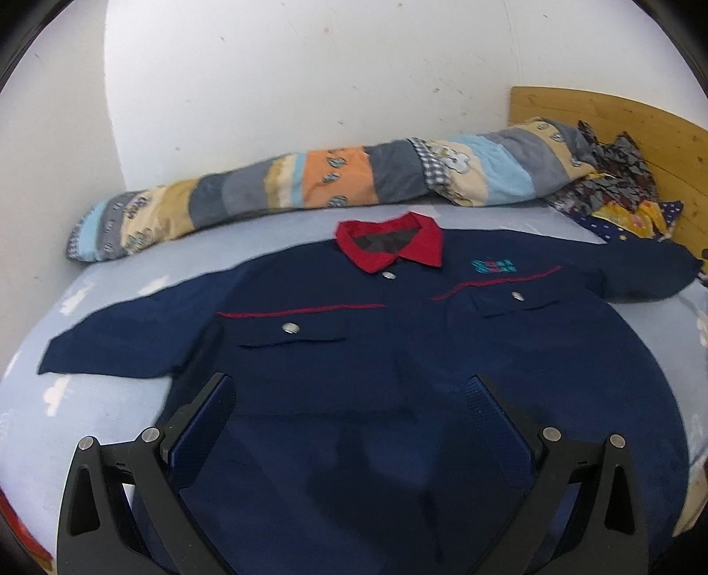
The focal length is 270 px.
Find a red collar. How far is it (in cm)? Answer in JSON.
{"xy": [424, 248], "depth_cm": 39.5}
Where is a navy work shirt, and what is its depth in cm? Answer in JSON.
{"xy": [352, 458], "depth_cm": 17.6}
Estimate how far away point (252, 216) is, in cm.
64.9
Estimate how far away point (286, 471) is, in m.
0.17
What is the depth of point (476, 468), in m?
0.15
